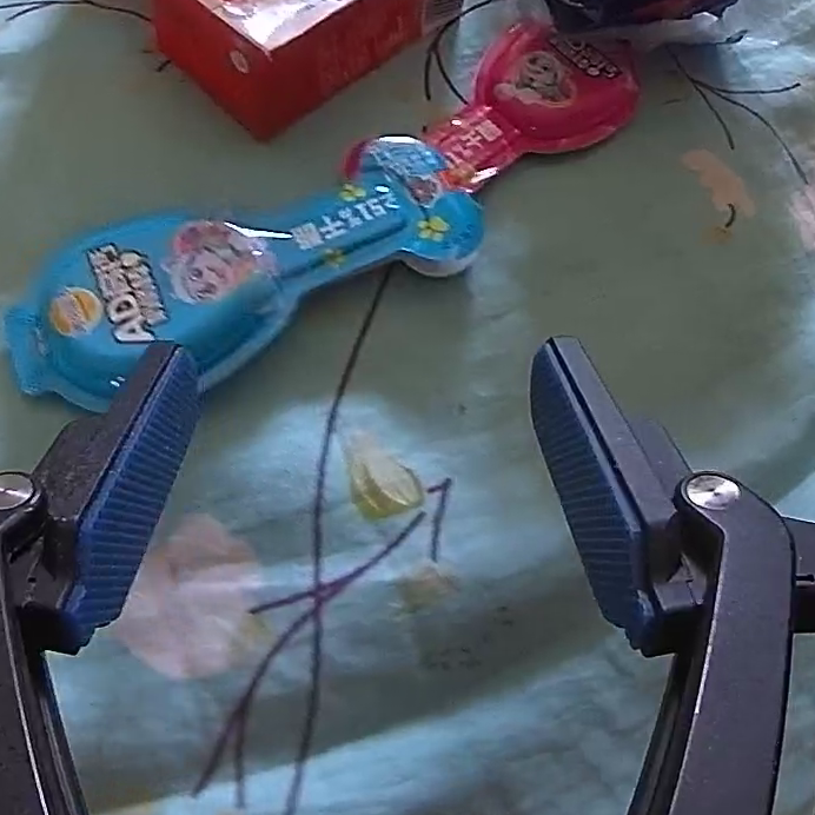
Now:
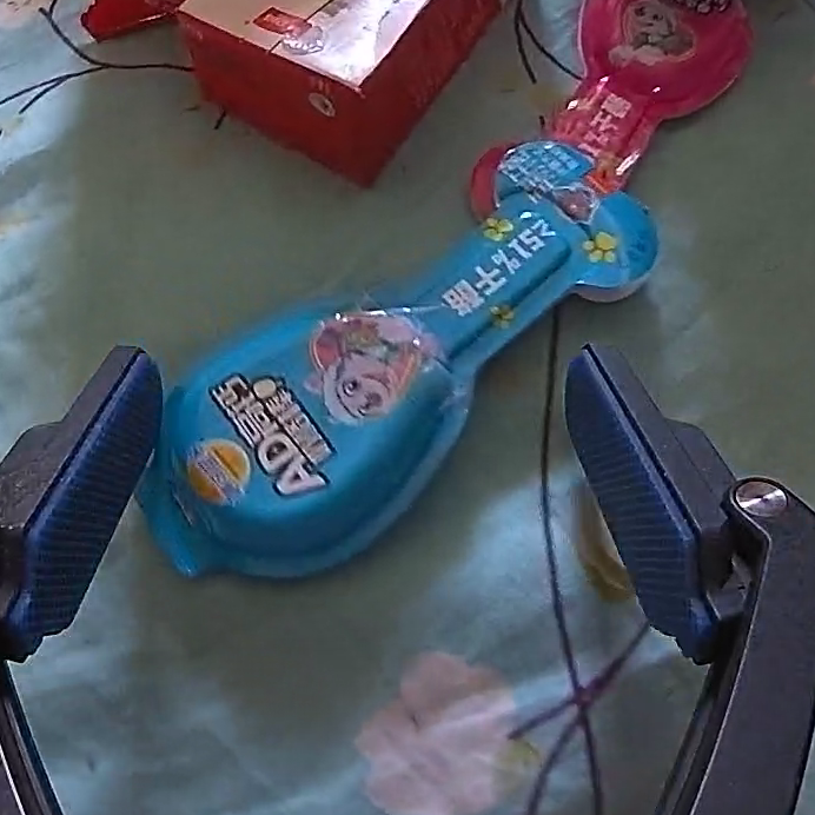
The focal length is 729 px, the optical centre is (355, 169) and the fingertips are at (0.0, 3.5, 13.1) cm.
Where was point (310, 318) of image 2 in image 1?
[182, 219]
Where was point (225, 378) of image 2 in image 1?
[102, 245]
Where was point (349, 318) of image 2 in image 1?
[210, 224]
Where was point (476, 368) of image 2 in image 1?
[301, 291]
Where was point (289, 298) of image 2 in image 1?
[172, 205]
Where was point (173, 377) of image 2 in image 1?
[64, 240]
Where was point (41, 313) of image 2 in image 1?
out of view
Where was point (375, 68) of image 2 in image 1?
[286, 42]
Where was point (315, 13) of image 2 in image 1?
out of view
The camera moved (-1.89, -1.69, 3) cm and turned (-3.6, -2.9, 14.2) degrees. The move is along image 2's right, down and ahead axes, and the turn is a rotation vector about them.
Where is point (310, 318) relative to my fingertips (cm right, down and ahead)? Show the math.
In image 1: (182, 219)
Lens distortion: small
Without the rotation = (182, 219) rotated by (3.6, 2.9, -14.2) degrees = (232, 209)
Parallax in y = 209 − 318 = -109 px
Pixels from centre = 209 − 169 = 40 px
Depth = (focal length × move down − pixels from centre × move ahead) / parallax = (729 × (-1.69) − 40 × 3) / (-109) = (-1232.01 − 120) / (-109) = -1352.01 / (-109) = 12.4 cm
Right of the camera = (x − centre x) × depth / focal length = (310 − 355) × 12.4 / 729 = -0.8 cm
Down from the camera = (y − centre y) × depth / focal length = (318 − 169) × 12.4 / 729 = 2.5 cm
From the fingertips = (right, down, depth) − fingertips = (-0.8, 2.5, 12.4) − (0.0, 3.5, 13.1) = (-0.8, -1.0, -0.7) cm
Between the fingers? maybe
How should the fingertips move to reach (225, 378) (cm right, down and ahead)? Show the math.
In image 1: (102, 245)
Lens distortion: small
Without the rotation = (102, 245) rotated by (3.6, 2.9, -14.2) degrees = (164, 252)
Parallax in y = 252 − 378 = -126 px
Pixels from centre = 252 − 169 = 83 px
Depth = (focal length × move down − pixels from centre × move ahead) / parallax = (729 × (-1.69) − 83 × 3) / (-126) = (-1232.01 − 249) / (-126) = -1481.01 / (-126) = 11.8 cm
Right of the camera ≈ -2.2 cm
Down from the camera ≈ 3.5 cm
From the fingertips = (right, down, depth) − fingertips = (-2.2, 3.5, 11.8) − (0.0, 3.5, 13.1) = (-2.2, 0.0, -1.3) cm
Between the fingers? maybe
